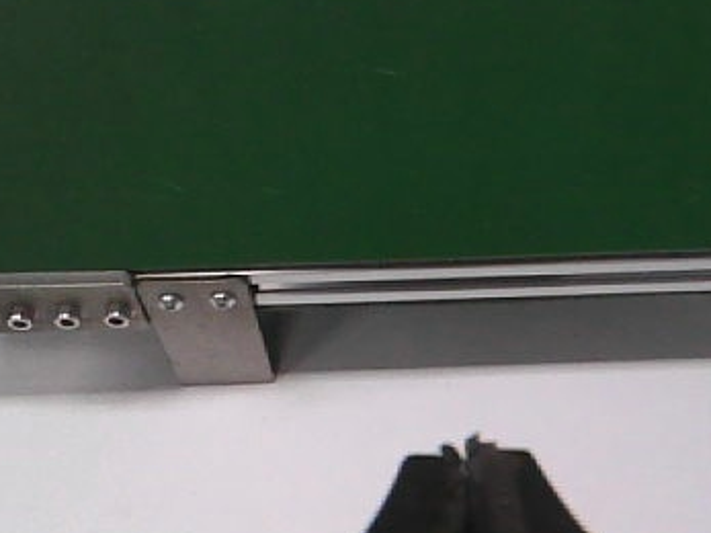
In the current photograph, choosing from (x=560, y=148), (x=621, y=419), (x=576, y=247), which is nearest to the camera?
(x=576, y=247)

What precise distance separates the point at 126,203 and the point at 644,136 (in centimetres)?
16.9

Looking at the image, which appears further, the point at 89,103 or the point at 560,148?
the point at 89,103

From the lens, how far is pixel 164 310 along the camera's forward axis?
1.060 ft

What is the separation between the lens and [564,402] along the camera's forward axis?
356 millimetres

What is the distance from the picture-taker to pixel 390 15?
0.37 m

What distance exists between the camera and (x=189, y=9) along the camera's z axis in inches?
14.70

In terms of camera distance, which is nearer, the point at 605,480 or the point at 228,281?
the point at 228,281

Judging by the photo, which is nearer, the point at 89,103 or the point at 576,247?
the point at 576,247

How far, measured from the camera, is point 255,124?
1.123ft

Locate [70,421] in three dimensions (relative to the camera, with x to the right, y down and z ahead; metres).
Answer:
(-0.099, 0.054, 0.365)

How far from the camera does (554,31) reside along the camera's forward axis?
0.36 meters

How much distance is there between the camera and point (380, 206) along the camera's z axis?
0.32 m

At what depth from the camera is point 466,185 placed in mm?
323

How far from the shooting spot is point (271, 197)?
1.067 ft

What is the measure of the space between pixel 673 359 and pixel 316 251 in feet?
0.47

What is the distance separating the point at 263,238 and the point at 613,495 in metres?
0.15

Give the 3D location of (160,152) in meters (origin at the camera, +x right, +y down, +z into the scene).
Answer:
(-0.063, -0.037, 0.338)

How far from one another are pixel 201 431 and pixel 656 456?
160 millimetres

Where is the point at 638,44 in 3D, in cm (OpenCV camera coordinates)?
(10.0, -7.9, 35.1)

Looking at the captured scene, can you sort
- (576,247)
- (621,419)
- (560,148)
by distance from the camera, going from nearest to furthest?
(576,247), (560,148), (621,419)

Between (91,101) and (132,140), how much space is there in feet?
0.08
